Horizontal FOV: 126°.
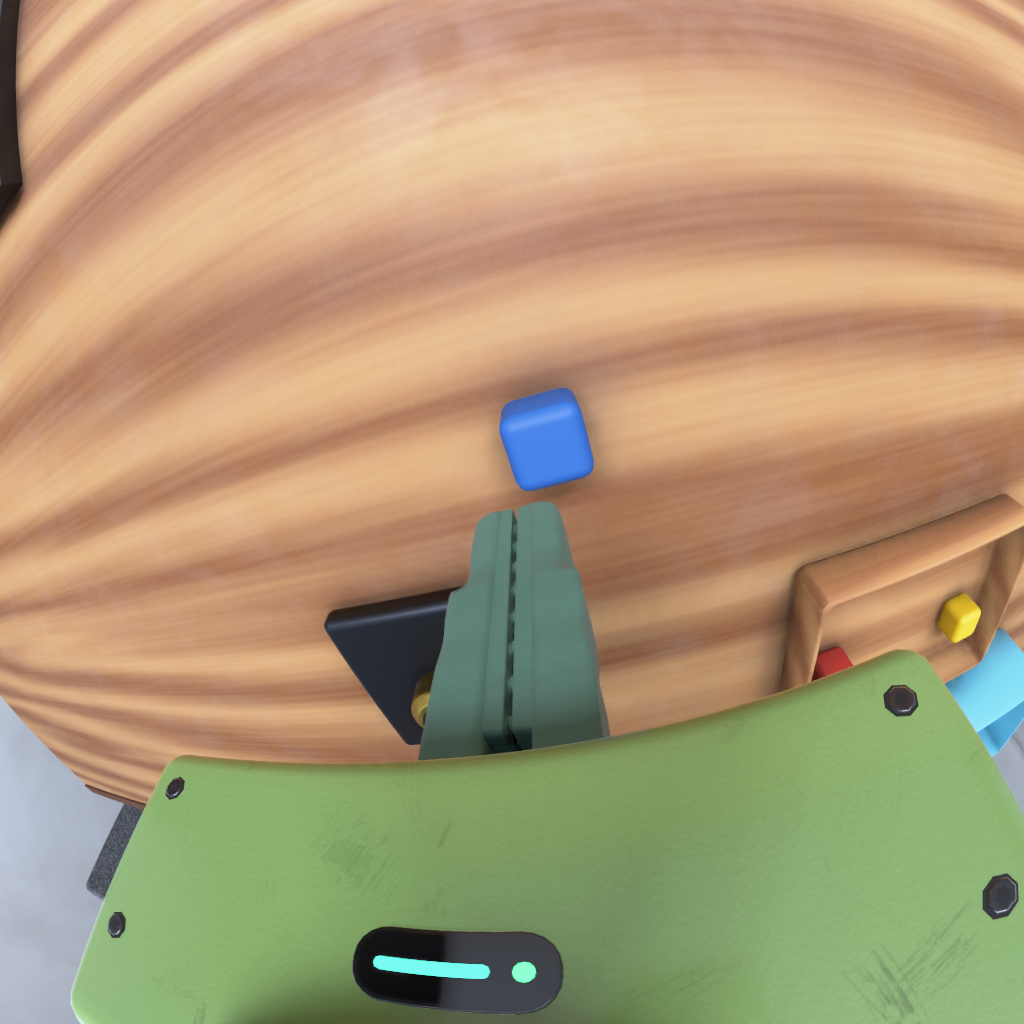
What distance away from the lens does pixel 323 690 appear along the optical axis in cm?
31.2

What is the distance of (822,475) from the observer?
22.0 centimetres

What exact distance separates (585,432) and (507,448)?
3.2 cm

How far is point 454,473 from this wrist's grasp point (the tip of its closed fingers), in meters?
0.09

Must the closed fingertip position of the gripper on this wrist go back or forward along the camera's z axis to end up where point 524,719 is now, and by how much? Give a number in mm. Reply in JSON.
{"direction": "back", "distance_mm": 81}

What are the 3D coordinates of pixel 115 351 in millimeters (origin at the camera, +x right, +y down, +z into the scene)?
(-230, -93, 191)

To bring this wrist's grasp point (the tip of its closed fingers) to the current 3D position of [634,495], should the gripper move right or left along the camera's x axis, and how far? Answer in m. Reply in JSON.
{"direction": "right", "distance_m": 0.057}

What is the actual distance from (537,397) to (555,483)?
0.124 ft

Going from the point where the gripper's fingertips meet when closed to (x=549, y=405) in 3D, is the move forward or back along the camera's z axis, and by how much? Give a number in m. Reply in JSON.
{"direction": "forward", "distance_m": 0.033}

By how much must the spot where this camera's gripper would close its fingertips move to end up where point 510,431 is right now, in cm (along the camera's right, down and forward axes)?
(-0.5, -3.0, 3.4)

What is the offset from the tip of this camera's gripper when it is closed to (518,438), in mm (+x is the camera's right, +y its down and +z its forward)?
(-2, -28, 35)

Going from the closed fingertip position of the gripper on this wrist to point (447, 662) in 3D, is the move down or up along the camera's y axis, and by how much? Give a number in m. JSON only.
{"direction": "down", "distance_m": 0.028}

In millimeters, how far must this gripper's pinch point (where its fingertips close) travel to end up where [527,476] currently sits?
45

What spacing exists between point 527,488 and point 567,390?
46 mm

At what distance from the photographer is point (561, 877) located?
0.03 meters

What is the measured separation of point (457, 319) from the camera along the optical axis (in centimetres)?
19.0

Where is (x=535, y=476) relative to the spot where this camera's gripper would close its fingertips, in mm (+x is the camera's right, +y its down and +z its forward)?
(5, -13, 42)

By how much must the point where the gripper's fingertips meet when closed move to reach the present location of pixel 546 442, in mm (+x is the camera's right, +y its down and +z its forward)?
(9, -26, 35)

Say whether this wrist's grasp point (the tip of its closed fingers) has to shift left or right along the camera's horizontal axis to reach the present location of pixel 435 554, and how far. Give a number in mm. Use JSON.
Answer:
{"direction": "left", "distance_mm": 45}

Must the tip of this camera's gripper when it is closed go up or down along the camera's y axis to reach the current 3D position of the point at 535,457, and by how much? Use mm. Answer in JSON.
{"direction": "up", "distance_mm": 21}
